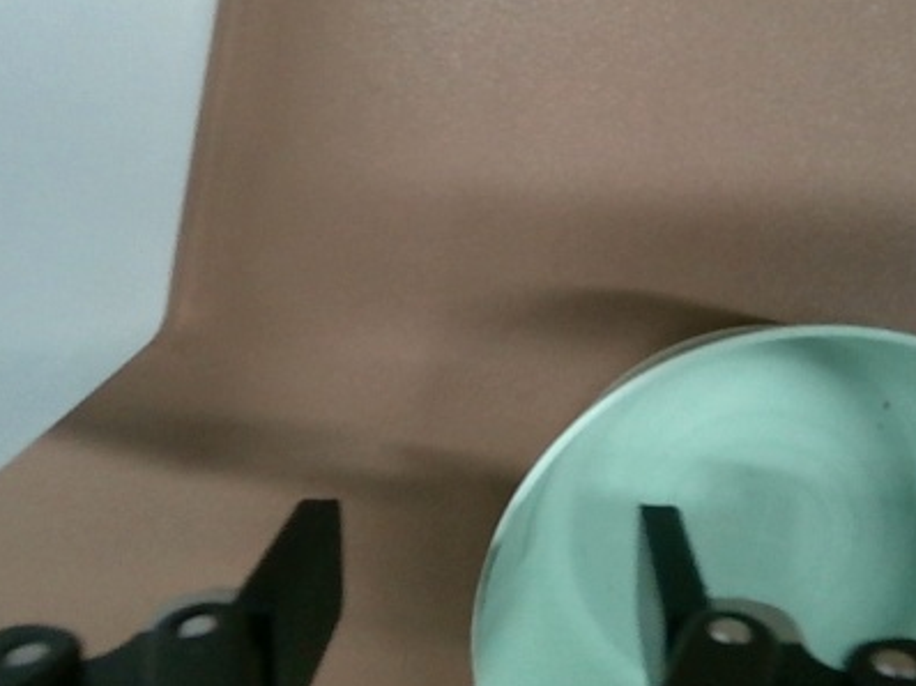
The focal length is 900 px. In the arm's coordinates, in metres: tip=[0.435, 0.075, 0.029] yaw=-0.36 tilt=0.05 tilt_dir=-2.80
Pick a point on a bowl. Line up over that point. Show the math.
Bowl: pixel (836, 558)
Going straight down, the gripper lands at: (487, 582)
Error right in the picture ≈ 0.074 m
Error up in the picture ≈ -0.013 m, after correcting for the viewing angle (in raw pixels, the point is above the landing spot)
Picture right, in the arm's axes = (cos(yaw), sin(yaw)) = (cos(-0.36), sin(-0.36)) = (0.936, -0.352)
Picture up, in the arm's axes = (-sin(yaw), cos(yaw)) = (0.352, 0.936)
Move = error right × picture right + error up × picture up = 0.074 × (0.936, -0.352) + (-0.013) × (0.352, 0.936) = (0.065, -0.038) m
Goal = tip + move = (0.435, 0.075) + (0.065, -0.038) = (0.500, 0.037) m
Length of the move = √(0.065² + (-0.038)²) = 0.075 m
Lined up before the move (within 0.02 m)? 0.075 ≥ 0.02, so no
